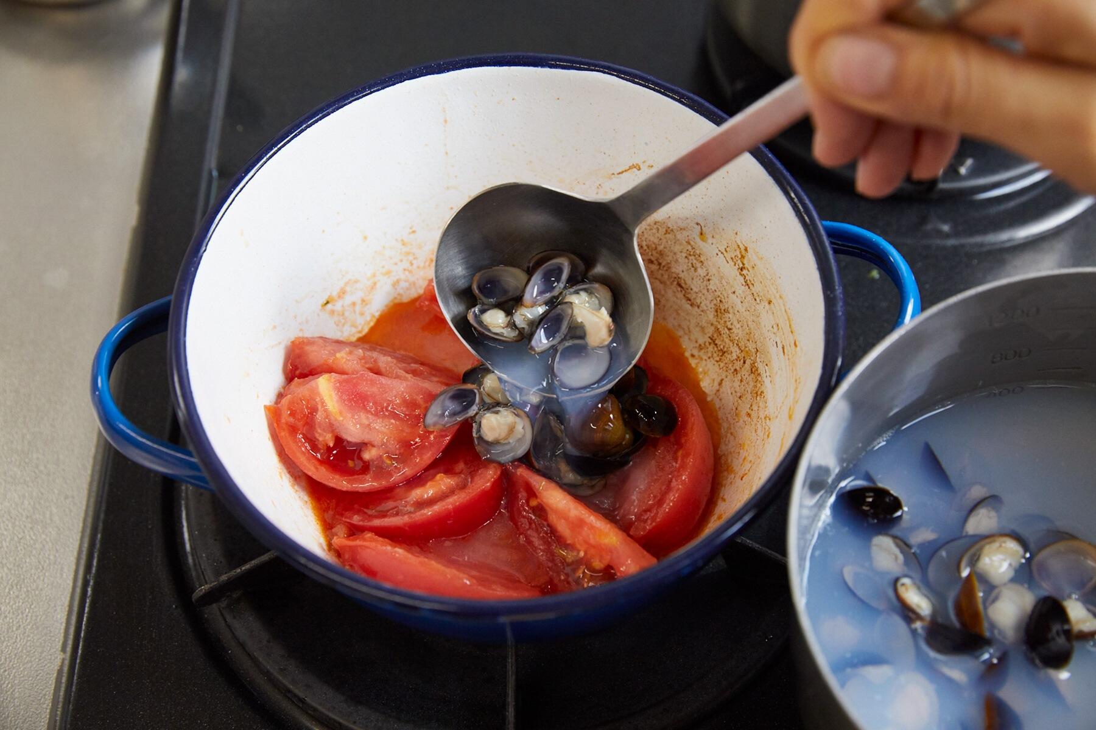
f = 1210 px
Give me the longest visible dimension of the clam @ (556,457). I need it in millimeters.
=> Taking its longest dimension, the clam @ (556,457) measures about 30 millimeters.
between the clam @ (556,457) and the clam shell @ (1049,634) which is further from camera
=> Of the clam @ (556,457) and the clam shell @ (1049,634), the more distant from the viewpoint is the clam.
The tomato wedge @ (423,569): how long (millimeters)?
=> The longest visible dimension of the tomato wedge @ (423,569) is 67 millimeters.
Quick one: is the blue pot rim @ (497,606) under 400 millimeters wide?
=> Yep.
How much distance separates the camera from the tomato wedge @ (423,569) (millimeters)?
=> In camera coordinates, the tomato wedge @ (423,569) has a depth of 374 millimeters.
